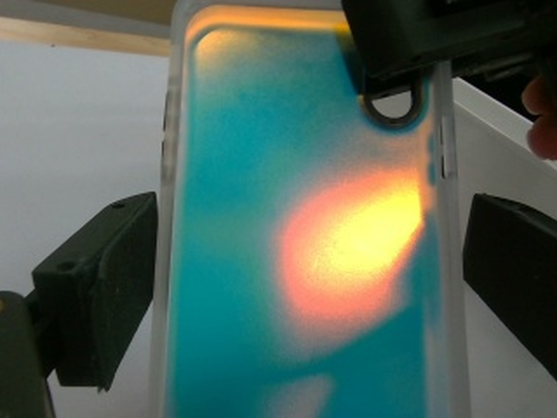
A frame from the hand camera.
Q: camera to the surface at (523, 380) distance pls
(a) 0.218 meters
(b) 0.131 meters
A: a
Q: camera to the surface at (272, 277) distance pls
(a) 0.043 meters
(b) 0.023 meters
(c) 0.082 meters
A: c
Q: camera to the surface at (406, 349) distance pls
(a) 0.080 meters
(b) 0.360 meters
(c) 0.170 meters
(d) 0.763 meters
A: a
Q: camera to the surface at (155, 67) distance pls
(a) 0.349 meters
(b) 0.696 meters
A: a
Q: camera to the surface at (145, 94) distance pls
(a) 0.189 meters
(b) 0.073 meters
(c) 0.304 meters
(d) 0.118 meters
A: c
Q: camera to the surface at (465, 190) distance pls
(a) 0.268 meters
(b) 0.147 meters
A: a
